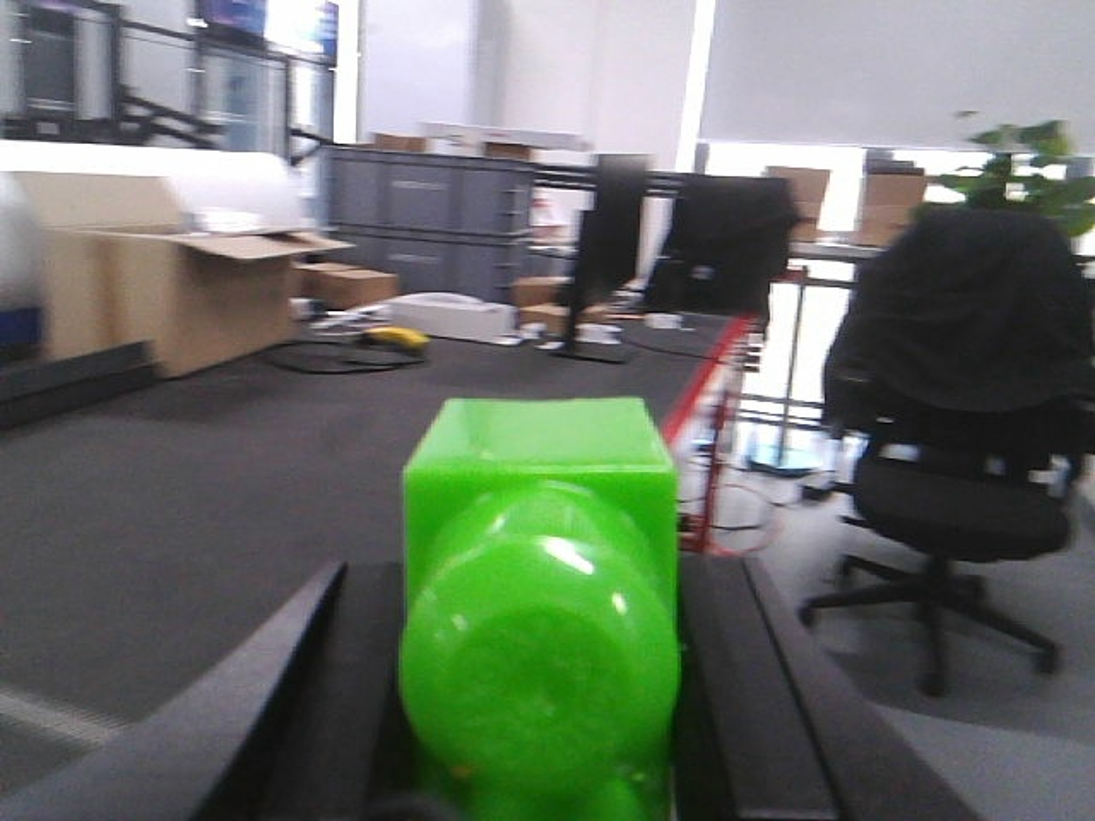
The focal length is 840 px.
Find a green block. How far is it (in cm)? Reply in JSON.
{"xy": [534, 496], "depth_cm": 9.7}
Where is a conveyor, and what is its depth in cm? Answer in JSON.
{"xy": [190, 481], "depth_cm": 106.7}
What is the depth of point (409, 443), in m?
1.209
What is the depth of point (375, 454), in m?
1.197
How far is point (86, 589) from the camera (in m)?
0.794
